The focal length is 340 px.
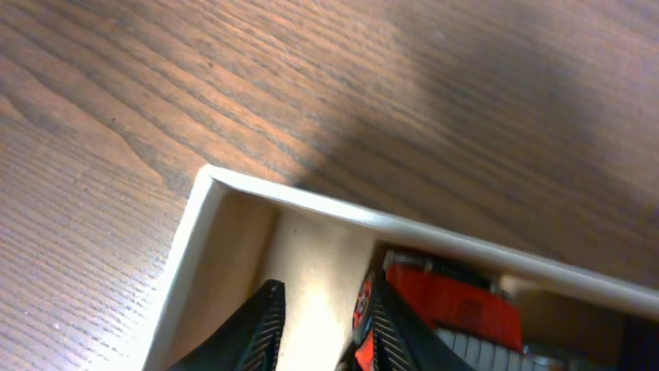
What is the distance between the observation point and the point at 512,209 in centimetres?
17.4

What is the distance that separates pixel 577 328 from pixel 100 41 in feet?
0.96

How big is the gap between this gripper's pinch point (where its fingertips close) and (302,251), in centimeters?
7.3

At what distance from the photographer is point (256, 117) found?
179 millimetres

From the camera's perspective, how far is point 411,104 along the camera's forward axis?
0.18 m

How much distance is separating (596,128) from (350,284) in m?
0.16

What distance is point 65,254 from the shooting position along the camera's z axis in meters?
0.17

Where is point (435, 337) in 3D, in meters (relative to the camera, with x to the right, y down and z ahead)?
(0.021, 0.030, 0.064)

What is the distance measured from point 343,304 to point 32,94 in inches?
7.87

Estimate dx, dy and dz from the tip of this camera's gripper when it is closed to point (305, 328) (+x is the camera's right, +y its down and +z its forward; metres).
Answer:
(-0.010, 0.035, 0.068)

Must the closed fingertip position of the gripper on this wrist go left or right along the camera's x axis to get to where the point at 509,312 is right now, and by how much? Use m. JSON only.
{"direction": "right", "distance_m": 0.063}

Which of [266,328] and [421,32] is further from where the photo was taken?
[421,32]

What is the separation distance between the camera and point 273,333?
0.09 m

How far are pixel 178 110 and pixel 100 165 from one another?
50 mm

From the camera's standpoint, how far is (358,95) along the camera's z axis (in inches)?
7.14

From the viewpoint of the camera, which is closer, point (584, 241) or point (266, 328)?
point (266, 328)

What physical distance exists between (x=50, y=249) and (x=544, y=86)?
0.904 ft

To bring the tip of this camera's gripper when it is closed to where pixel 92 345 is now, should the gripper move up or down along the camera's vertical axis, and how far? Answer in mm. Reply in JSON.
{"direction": "down", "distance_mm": 44}

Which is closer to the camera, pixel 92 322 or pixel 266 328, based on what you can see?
pixel 266 328

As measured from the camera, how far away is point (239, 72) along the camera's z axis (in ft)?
0.60

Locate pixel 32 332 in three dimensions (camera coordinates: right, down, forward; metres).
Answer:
(-0.144, 0.073, 0.163)

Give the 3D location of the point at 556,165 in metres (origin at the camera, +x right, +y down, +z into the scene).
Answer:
(0.123, -0.010, 0.177)

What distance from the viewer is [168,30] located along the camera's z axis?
185mm

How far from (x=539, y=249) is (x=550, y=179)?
1.49 inches

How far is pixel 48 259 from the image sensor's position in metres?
0.17

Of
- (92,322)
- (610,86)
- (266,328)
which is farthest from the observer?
(610,86)

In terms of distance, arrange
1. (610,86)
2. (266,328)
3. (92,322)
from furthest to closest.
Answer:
(610,86) > (92,322) > (266,328)
